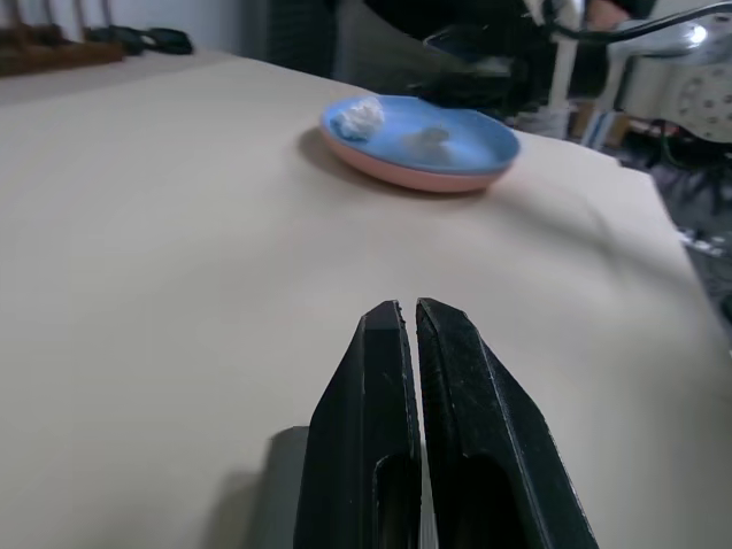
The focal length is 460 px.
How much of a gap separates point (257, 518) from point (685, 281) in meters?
0.340

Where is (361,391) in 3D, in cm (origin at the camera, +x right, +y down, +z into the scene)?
(-0.1, 1.7, 6.7)

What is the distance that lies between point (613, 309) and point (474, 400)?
0.874 feet

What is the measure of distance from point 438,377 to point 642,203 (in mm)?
474

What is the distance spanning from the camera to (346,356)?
77 mm

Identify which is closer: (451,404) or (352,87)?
(451,404)

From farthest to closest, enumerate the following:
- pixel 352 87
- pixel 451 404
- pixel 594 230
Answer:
1. pixel 352 87
2. pixel 594 230
3. pixel 451 404

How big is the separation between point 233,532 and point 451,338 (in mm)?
113

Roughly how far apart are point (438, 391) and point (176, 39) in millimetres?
790

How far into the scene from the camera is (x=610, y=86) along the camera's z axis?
32.7 centimetres

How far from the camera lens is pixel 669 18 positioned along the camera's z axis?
0.306 metres

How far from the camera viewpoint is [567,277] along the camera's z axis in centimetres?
31.3

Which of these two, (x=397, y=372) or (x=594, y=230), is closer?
(x=397, y=372)

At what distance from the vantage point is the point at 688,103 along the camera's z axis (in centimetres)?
31.4

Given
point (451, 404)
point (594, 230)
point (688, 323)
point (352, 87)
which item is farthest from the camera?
point (352, 87)

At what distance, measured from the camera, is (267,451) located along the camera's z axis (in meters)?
0.167

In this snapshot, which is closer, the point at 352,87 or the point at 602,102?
the point at 602,102

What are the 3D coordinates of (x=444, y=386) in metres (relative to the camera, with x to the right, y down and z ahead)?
(0.012, 0.017, 0.068)

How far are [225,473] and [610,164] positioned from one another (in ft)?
1.799

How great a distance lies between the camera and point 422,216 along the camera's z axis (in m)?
0.350

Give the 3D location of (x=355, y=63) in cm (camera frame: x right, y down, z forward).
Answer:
(-2.0, -40.6, 87.0)

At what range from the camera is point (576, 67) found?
0.322 metres

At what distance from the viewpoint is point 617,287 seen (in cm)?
31.3
